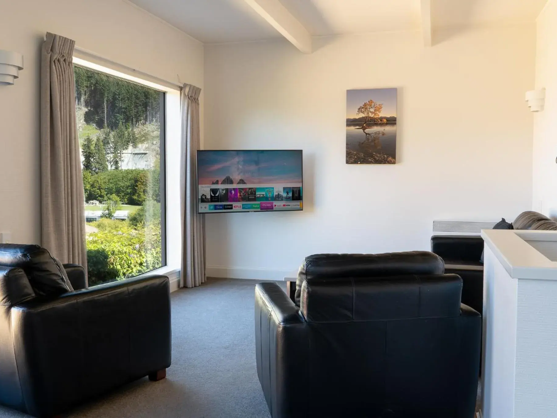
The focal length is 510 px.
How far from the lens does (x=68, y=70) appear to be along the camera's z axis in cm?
380

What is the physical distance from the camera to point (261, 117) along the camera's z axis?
6.11 metres

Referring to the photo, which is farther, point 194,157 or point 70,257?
point 194,157

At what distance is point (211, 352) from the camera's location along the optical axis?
3681mm

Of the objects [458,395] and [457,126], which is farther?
[457,126]

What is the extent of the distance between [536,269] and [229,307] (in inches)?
150

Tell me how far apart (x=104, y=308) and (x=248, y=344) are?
1437 millimetres

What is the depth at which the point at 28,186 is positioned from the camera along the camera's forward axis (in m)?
3.56

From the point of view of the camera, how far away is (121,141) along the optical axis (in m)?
4.93

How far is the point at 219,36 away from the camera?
19.3 ft

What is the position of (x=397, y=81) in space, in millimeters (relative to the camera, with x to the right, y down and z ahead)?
(1320, -1417, 5689)

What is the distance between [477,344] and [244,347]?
189 cm

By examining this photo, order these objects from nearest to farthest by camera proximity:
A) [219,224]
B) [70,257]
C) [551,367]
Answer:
[551,367] < [70,257] < [219,224]

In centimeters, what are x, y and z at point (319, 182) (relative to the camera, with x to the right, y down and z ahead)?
(48, -31, 600)

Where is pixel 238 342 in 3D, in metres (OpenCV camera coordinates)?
(-0.30, 1.01, 3.88)

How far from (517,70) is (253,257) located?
3590mm

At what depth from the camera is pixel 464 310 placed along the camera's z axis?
2.36 metres

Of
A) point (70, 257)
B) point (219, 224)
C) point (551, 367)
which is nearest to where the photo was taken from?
point (551, 367)

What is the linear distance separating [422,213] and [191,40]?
3315 mm

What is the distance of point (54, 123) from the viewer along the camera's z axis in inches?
144

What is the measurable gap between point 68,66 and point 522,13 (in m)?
4.24

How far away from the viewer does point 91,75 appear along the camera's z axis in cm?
447

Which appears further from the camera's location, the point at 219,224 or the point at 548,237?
the point at 219,224
